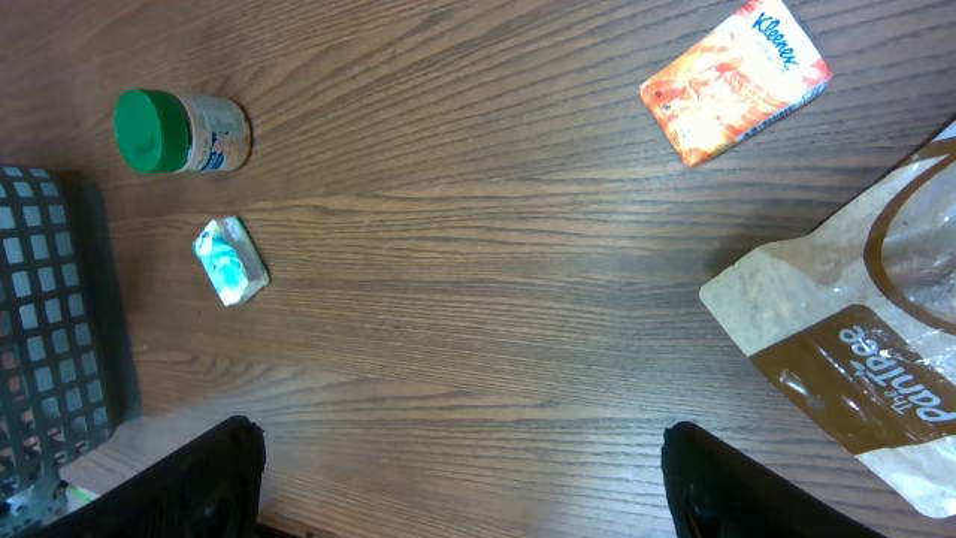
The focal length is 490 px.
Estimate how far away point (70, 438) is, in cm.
56.3
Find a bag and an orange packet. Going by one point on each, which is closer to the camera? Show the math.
Bag: pixel (865, 344), depth ≈ 21.6 cm
Orange packet: pixel (734, 82), depth ≈ 24.0 cm
Comparison: 21.6 < 24.0
Closer to the camera: bag
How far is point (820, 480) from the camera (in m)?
0.28
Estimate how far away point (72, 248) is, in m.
0.56
